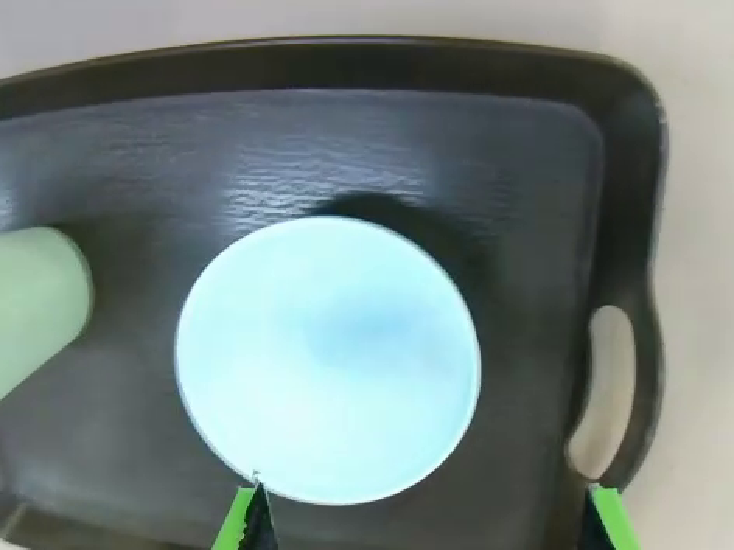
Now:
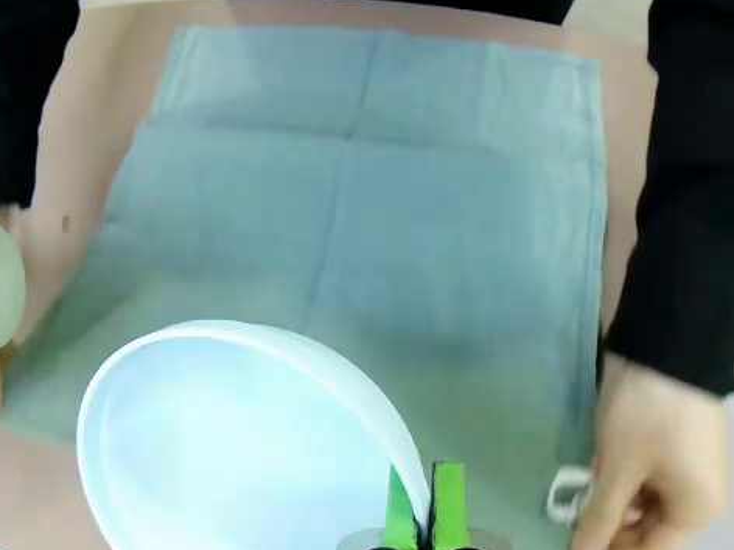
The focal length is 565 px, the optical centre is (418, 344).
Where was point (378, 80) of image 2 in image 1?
out of view
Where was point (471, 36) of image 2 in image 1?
out of view
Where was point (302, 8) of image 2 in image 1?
out of view
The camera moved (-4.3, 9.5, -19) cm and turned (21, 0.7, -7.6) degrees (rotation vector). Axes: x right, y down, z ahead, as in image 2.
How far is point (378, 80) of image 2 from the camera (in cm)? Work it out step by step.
Match in image 1: out of view, so can't triangulate
Depth ≈ 43.2 cm
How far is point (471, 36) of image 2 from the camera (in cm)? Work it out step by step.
Match in image 1: out of view, so can't triangulate
Depth ≈ 42.6 cm
